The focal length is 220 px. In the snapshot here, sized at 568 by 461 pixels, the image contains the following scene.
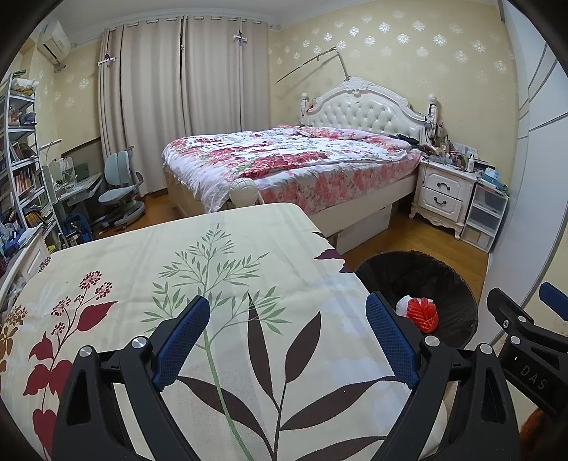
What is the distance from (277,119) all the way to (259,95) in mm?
522

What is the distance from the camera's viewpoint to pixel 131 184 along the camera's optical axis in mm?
2030

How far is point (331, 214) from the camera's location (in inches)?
41.19

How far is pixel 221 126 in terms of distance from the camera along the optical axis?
105.79 inches

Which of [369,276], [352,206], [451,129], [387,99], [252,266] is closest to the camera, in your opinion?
[252,266]

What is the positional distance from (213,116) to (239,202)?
101.81 inches

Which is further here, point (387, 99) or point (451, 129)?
point (387, 99)

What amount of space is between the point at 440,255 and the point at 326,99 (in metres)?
2.29

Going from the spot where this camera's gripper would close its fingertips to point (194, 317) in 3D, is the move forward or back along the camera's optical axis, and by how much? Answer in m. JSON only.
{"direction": "back", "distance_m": 0.036}

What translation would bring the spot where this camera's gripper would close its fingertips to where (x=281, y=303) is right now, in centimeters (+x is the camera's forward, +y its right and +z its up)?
(12.3, -0.4, -4.3)

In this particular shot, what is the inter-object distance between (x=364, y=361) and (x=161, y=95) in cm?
310.0

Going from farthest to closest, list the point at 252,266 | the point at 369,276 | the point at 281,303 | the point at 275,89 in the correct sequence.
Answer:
the point at 275,89
the point at 369,276
the point at 252,266
the point at 281,303

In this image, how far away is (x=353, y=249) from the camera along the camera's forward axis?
141.8 centimetres

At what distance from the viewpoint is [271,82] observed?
2.88 meters

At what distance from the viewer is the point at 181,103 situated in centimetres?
219.6

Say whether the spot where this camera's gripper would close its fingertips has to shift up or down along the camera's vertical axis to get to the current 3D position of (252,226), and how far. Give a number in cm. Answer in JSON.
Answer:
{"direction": "up", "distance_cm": 5.7}

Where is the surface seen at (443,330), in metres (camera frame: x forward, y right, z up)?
(0.314, 0.309, -0.179)

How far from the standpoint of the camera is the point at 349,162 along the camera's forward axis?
3.363ft

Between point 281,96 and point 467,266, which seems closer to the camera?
point 467,266

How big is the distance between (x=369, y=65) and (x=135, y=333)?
2881mm

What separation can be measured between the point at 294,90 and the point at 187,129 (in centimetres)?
168.5

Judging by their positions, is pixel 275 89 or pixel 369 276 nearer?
pixel 369 276

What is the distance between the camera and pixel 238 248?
355 mm

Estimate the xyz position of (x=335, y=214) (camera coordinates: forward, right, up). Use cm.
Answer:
(107.0, 25.1, 12.0)

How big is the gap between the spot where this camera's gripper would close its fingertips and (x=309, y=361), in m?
0.11

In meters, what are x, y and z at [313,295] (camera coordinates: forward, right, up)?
(0.265, 0.035, -0.072)

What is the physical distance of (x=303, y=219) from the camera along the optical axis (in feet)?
1.46
